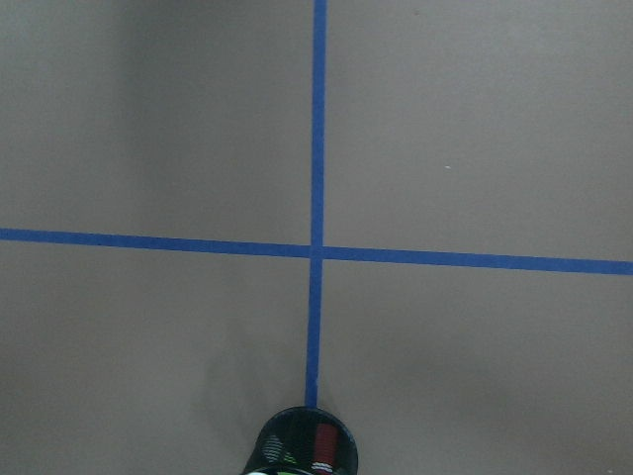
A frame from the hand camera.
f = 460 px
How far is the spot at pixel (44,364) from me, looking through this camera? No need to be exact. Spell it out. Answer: fifteen inches
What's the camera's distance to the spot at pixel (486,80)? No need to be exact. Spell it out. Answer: thirteen inches
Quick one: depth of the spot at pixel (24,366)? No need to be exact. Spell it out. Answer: sixteen inches
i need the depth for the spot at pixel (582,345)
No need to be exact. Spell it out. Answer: thirteen inches
